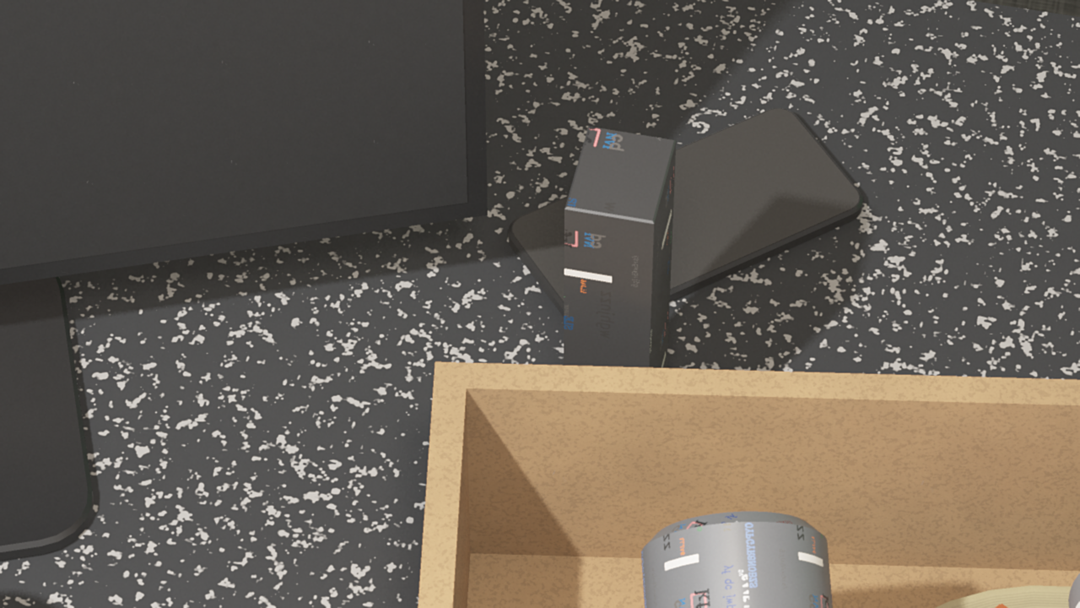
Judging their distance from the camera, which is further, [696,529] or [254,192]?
[254,192]

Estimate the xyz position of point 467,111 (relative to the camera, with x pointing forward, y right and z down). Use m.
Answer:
(1.613, -0.031, -0.083)

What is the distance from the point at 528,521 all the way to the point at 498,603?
1.51 inches

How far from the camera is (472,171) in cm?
164.4

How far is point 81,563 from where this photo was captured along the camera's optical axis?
166.0 centimetres

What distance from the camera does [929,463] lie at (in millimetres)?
1598

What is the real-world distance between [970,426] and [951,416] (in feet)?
0.04

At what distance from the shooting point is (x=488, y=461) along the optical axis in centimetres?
160.8

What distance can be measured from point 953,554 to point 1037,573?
1.54 inches

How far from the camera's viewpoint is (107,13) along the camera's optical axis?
5.012 ft

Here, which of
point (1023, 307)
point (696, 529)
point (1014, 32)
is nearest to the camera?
point (696, 529)

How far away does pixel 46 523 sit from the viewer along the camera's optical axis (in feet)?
5.45

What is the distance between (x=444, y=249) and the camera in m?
1.78

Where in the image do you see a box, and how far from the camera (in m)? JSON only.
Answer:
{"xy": [619, 252], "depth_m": 1.554}

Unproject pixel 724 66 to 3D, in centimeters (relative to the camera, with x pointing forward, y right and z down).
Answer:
(185.2, 9.1, -11.7)

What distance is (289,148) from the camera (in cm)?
160.9

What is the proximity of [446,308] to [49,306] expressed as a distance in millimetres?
184

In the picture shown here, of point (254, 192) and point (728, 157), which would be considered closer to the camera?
point (254, 192)
